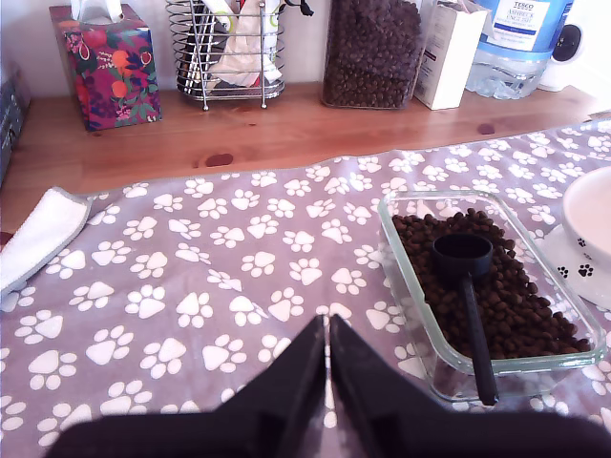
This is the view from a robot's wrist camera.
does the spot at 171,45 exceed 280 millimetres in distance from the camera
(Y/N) Y.
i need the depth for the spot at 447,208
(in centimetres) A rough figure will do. About 41 centimetres.
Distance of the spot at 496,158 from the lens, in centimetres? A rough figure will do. About 57 centimetres.
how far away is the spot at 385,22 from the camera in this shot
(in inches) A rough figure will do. About 23 inches.
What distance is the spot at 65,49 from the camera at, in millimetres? About 501 millimetres.
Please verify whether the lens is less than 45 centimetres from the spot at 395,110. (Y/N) N.
